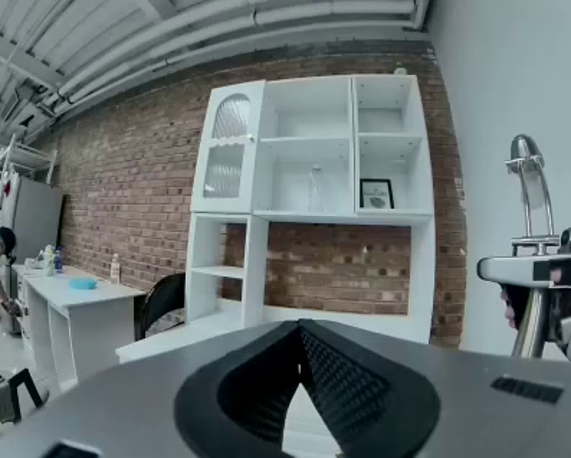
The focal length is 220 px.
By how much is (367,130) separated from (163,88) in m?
1.69

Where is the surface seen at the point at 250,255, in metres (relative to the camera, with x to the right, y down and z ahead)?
(-0.139, 0.109, 0.873)

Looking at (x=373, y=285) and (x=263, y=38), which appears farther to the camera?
(x=263, y=38)

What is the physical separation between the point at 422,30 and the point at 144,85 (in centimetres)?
234.9

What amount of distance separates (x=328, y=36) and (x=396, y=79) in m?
0.81

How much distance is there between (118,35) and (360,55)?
2065mm

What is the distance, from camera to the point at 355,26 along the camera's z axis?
1.05 m

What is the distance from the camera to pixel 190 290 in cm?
89.9

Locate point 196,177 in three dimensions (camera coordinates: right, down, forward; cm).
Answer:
(-40.2, -22.5, 92.0)

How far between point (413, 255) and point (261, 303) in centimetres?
73.7

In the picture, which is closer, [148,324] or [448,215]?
[148,324]

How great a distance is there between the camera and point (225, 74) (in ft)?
4.38

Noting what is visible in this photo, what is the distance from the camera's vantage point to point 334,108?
1.02m

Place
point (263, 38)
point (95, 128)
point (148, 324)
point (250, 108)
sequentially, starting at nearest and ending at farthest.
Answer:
point (148, 324) → point (250, 108) → point (263, 38) → point (95, 128)

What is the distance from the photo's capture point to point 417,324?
0.79m

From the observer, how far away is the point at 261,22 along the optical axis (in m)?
1.01

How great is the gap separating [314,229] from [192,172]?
85.6cm

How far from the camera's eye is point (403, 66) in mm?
1029

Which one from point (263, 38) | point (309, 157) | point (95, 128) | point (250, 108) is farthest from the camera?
point (95, 128)

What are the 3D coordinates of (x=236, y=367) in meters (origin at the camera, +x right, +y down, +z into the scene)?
(-0.017, 0.048, 0.069)

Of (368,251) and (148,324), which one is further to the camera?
(368,251)

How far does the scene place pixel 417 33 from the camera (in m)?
1.00

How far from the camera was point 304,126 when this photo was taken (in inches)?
42.44
